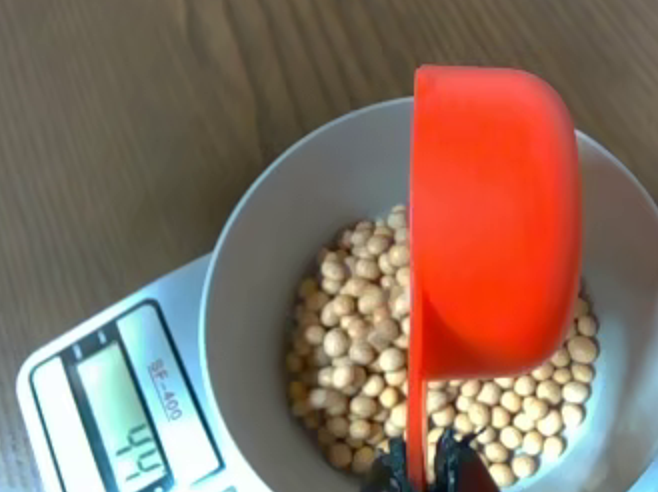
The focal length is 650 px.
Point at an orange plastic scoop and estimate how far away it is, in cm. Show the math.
Position in the image: (497, 251)
Opposite edges: (411, 277), (577, 280)
Apparent size = √((577 − 411)² + (280 − 277)²) = 166 px
Actual size ≈ 2.6 cm
Depth = focal length × actual size / apparent size = 650 × 2.6 / 166 = 10.2 cm
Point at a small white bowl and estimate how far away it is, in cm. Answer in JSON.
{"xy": [337, 181], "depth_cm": 19.1}
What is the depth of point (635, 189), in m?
0.17
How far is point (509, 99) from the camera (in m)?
0.11
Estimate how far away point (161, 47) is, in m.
0.30
